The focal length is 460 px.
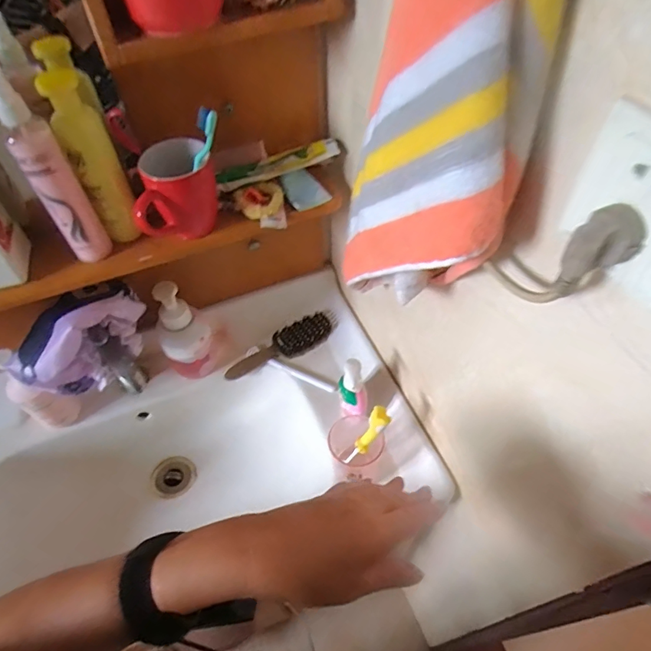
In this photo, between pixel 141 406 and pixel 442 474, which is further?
pixel 141 406

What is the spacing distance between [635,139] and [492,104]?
0.08m

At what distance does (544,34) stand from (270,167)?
0.42m

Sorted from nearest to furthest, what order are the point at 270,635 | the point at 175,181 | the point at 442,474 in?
1. the point at 175,181
2. the point at 442,474
3. the point at 270,635

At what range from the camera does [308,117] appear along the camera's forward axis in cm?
68.0

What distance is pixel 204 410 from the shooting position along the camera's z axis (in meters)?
0.82

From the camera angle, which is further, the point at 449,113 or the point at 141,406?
the point at 141,406

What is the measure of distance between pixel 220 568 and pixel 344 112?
0.57 m

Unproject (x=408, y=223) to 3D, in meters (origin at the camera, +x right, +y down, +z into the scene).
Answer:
(0.063, -0.077, 0.368)

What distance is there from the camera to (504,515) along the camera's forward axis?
547 mm

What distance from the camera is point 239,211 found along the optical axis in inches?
25.02

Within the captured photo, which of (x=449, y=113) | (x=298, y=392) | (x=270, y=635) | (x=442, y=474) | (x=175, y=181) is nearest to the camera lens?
(x=449, y=113)

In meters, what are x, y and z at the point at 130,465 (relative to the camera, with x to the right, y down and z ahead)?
(-0.354, 0.255, 0.806)

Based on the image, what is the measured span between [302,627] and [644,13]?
53.86 inches

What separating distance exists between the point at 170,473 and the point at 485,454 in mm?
556

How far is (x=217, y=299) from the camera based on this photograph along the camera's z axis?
80.3cm

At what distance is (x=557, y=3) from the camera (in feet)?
0.89

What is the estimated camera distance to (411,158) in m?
0.35

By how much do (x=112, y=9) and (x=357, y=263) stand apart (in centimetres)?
32.3

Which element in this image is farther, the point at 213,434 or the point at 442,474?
the point at 213,434

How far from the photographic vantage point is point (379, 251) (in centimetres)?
41.6

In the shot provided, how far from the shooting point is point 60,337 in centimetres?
57.2

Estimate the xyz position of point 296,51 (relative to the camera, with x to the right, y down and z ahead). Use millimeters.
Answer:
(-38, -349, 628)
